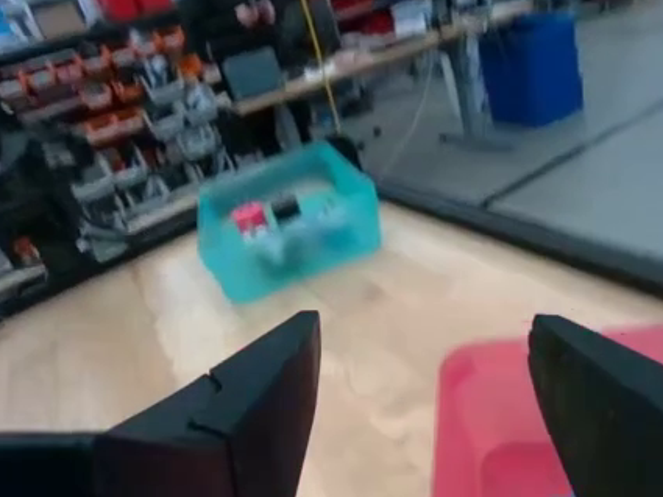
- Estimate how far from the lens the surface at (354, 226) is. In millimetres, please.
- around 506 millimetres
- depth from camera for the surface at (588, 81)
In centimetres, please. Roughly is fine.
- around 350 centimetres
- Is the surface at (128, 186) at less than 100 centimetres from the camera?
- no
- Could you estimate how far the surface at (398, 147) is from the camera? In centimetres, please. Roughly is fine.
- around 345 centimetres
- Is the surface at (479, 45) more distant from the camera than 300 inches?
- no
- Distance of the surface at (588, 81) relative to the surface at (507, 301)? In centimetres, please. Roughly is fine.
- around 379 centimetres
